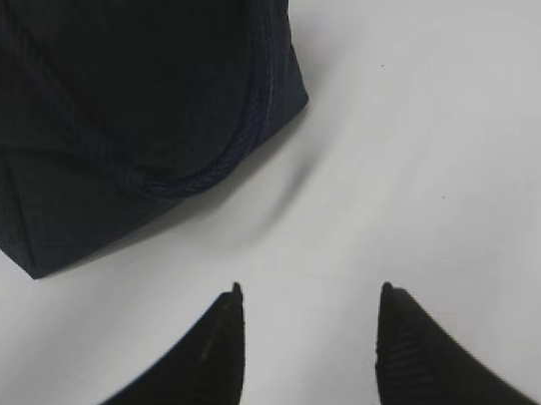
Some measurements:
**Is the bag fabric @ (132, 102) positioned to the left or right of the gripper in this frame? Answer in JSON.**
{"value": "left"}

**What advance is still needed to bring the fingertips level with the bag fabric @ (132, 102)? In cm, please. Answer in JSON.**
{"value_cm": 12.5}

